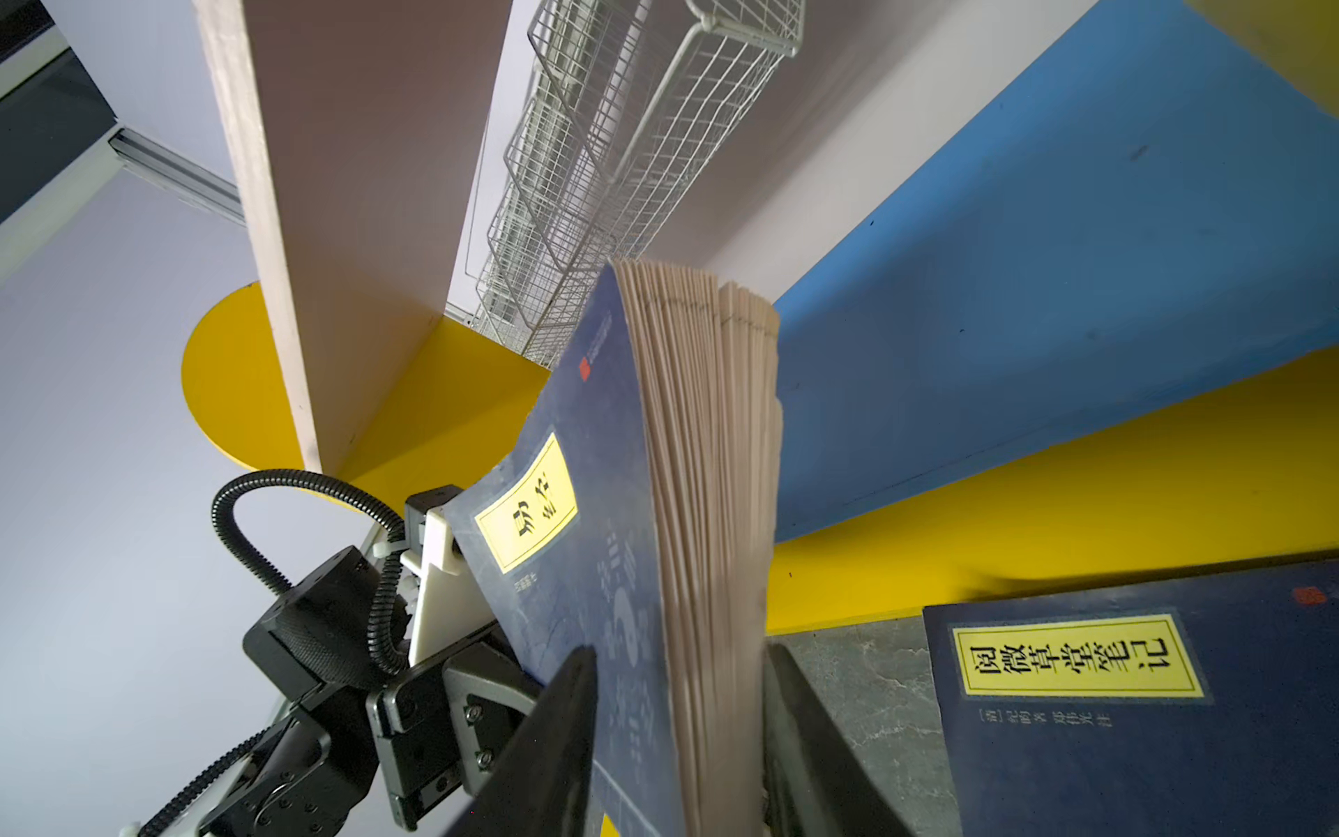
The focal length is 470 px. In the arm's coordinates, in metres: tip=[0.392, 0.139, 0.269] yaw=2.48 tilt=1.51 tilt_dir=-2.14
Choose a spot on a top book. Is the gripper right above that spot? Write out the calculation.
Top book: at (616, 463)
Where the gripper would land: (668, 673)
Gap right in the picture ≈ 0.010 m (measured parallel to the ground, though from here the point appears left of the landing spot)
Gap up in the picture ≈ 0.038 m
Picture right, in the arm's axes = (cos(yaw), sin(yaw)) = (cos(2.48), sin(2.48)) = (-0.789, 0.614)
Picture up, in the arm's axes = (-sin(yaw), cos(yaw)) = (-0.614, -0.789)
Move = gap right × picture right + gap up × picture up = 0.010 × (-0.789, 0.614) + 0.038 × (-0.614, -0.789) = (-0.031, -0.024) m
Target = tip + move = (0.392, 0.139) + (-0.031, -0.024) = (0.361, 0.115) m
Distance to move = √((-0.031)² + (-0.024)²) = 0.039 m
Lined up (within 0.02 m)? 0.039 ≥ 0.02, so no
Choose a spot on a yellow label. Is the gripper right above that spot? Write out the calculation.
Yellow label: at (1095, 658)
Where the gripper would land: (668, 673)
Gap right in the picture ≈ 0.007 m
Gap up in the picture ≈ 0.070 m
Picture right, in the arm's axes = (cos(yaw), sin(yaw)) = (cos(2.48), sin(2.48)) = (-0.789, 0.614)
Picture up, in the arm's axes = (-sin(yaw), cos(yaw)) = (-0.614, -0.789)
Move = gap right × picture right + gap up × picture up = 0.007 × (-0.789, 0.614) + 0.070 × (-0.614, -0.789) = (-0.049, -0.051) m
Target = tip + move = (0.392, 0.139) + (-0.049, -0.051) = (0.343, 0.088) m
Distance to move = √((-0.049)² + (-0.051)²) = 0.071 m
Lined up (within 0.02 m)? 0.071 ≥ 0.02, so no
